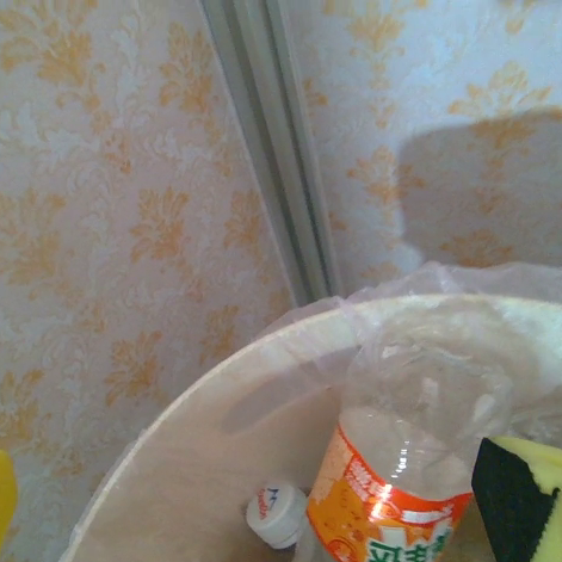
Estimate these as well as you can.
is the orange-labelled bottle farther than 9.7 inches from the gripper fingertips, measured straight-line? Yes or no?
no

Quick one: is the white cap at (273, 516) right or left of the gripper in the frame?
right

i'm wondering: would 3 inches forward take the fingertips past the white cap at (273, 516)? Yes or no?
no

